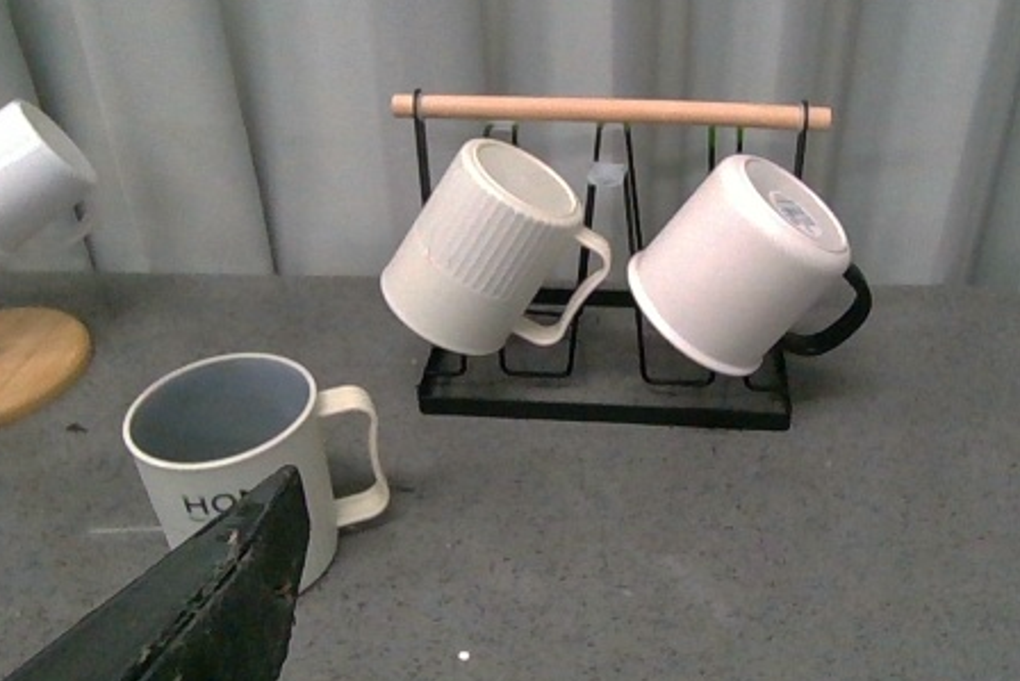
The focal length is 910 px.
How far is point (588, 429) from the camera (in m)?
0.54
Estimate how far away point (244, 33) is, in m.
0.63
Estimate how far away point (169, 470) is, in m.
0.37
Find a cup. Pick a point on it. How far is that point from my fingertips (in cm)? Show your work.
Where the fingertips would meet: pixel (659, 490), depth: about 10.0 cm
Cup: pixel (219, 422), depth: about 44.2 cm
Forward = object depth - fingertip depth = 44.2 - 10.0 = 34.2 cm
Right of the fingertips: about -18.8 cm
Down from the fingertips: about 4.4 cm
Total distance = sqrt(forward^2 + right^2 + down^2) = sqrt(34.2^2 + (-18.8)^2 + 4.4^2) = 39.3 cm
